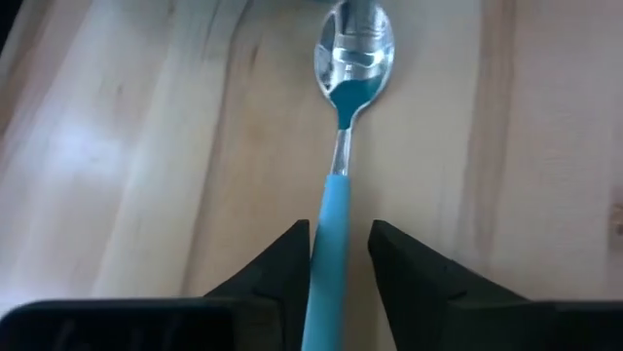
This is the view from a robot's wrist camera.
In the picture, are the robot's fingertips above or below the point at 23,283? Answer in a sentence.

The robot's fingertips appear above the point at 23,283 in the picture.

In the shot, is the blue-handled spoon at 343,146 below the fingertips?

No.

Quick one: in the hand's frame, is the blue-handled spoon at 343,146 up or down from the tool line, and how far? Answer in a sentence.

The up/down move of the end effector in its own frame that lines it up with the blue-handled spoon at 343,146 is 2.8 cm up.

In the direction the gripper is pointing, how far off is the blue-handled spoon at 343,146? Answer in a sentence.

The forward distance from the fingertips along the approach axis to the blue-handled spoon at 343,146 is 1.1 cm.

